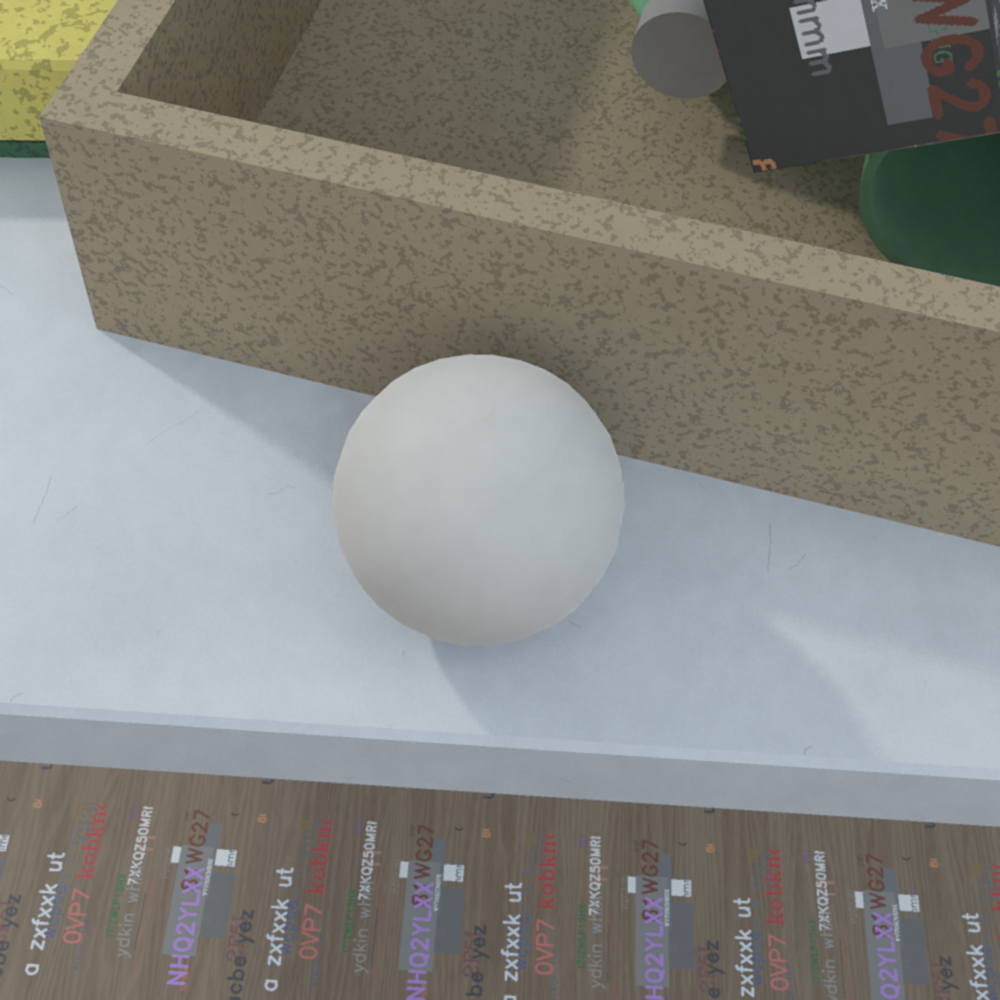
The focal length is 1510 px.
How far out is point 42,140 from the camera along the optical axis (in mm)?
448

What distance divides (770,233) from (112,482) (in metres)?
0.201

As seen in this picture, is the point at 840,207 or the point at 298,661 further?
the point at 840,207

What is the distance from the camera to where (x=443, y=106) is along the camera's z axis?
0.469 meters

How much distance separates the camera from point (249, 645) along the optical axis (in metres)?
0.361

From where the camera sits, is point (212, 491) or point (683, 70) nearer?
point (212, 491)

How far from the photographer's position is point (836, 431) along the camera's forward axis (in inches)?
14.48

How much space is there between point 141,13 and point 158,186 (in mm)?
49

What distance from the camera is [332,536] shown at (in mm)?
380

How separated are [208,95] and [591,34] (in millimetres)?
138

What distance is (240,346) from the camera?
40.5 centimetres

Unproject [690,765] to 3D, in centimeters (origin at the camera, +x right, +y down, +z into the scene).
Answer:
(4.5, 6.2, 35.4)

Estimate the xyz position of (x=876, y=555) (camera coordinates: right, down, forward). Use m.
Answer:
(0.095, 0.014, 0.383)

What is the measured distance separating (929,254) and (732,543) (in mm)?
115

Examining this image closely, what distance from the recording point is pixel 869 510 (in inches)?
15.31

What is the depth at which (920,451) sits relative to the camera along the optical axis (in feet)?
1.199

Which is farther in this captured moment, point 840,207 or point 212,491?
point 840,207
